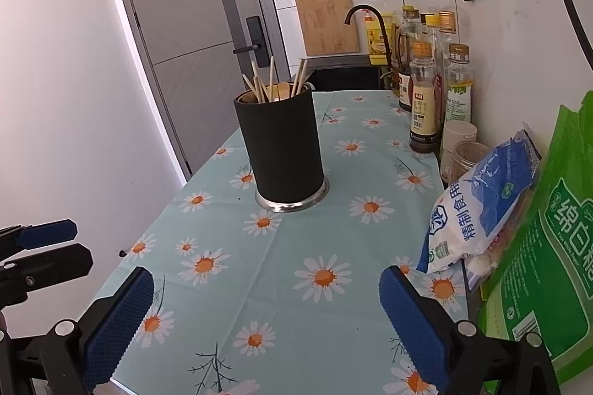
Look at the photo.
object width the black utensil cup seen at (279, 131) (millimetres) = 101
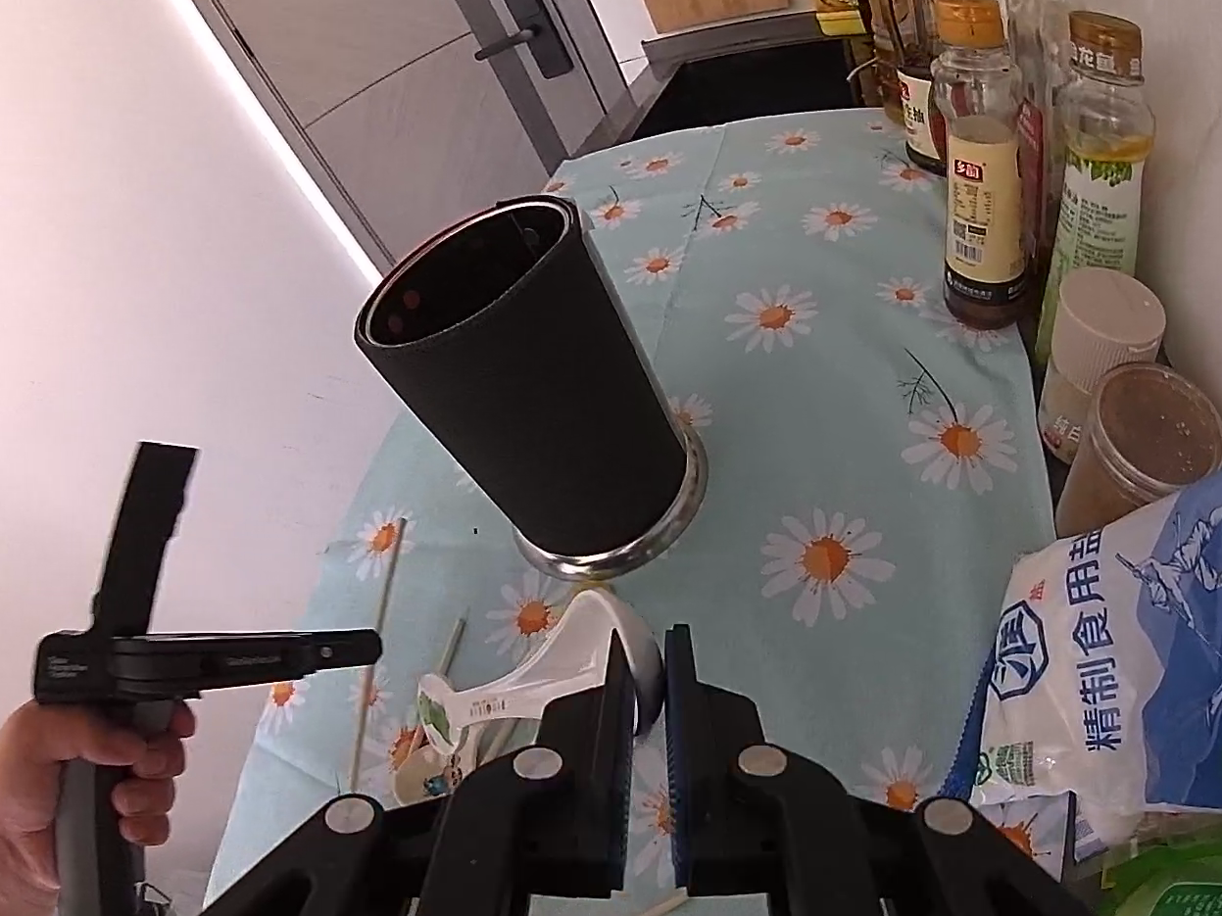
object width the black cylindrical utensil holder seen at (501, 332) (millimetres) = 94
